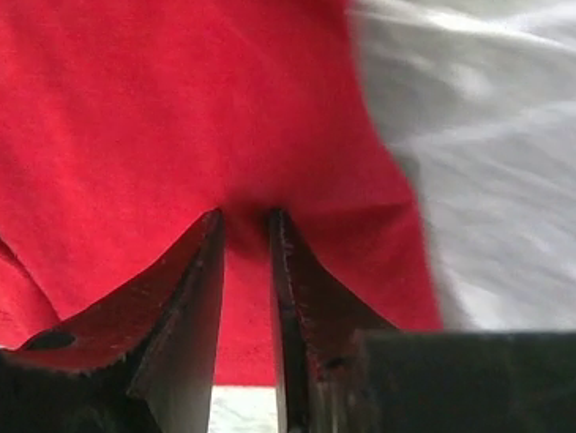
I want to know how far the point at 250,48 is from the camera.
I'd say 11.6 cm.
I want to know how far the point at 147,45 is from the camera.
I'd say 12.3 cm.
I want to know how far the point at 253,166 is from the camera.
I'd say 13.9 cm.
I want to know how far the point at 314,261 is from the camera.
I'd say 11.1 cm.
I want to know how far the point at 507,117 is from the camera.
I'd say 11.8 cm.
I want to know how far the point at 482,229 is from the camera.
I'd say 14.3 cm.
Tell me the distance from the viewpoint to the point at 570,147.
That's 12.0 cm.
